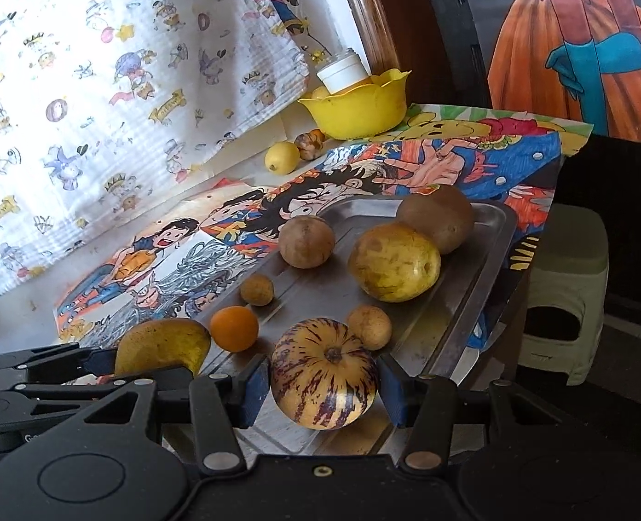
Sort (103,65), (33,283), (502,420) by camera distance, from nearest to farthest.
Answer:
(502,420) → (103,65) → (33,283)

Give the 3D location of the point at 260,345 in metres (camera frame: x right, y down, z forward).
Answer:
(-0.045, 0.062, 0.246)

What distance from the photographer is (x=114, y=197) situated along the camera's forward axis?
1.452ft

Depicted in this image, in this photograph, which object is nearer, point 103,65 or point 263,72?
point 103,65

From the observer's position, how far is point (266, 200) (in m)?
0.485

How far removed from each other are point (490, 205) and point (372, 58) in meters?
0.551

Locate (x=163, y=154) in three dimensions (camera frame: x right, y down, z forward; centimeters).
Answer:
(-24.4, -16.6, 47.9)

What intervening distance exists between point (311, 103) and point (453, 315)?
0.484 m

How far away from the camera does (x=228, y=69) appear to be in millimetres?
534

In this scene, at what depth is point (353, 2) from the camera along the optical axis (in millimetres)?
582

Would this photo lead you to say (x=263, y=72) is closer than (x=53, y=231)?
No

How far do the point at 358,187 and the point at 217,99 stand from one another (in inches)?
12.62

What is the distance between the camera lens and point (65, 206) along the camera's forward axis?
39.3cm

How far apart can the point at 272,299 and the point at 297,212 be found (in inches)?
6.42

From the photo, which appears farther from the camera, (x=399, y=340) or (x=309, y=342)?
(x=399, y=340)

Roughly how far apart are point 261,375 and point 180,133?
0.485m

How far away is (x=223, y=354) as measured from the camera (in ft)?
0.818

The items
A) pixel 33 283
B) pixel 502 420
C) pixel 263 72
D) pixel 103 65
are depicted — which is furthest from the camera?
pixel 263 72

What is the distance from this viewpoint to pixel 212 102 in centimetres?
54.0

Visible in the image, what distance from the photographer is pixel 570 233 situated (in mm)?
598

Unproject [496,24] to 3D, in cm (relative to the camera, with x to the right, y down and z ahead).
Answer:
(40.5, -55.8, 58.5)

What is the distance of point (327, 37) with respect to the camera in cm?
65.4

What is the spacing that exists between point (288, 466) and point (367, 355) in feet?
0.272
